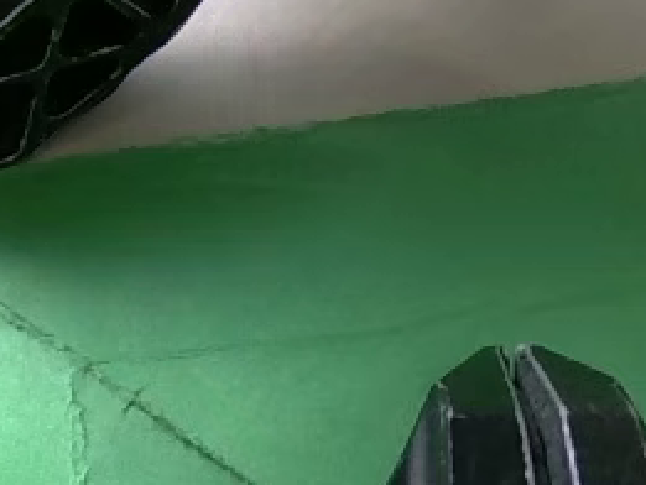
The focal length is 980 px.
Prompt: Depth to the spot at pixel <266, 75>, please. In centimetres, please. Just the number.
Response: 13.3

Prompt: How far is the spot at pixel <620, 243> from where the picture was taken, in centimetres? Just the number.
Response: 10.9

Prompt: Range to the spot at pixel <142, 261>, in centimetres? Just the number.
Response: 11.5

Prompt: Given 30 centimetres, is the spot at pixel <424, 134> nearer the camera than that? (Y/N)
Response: Y

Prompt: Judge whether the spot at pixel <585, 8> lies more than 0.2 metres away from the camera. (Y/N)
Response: N

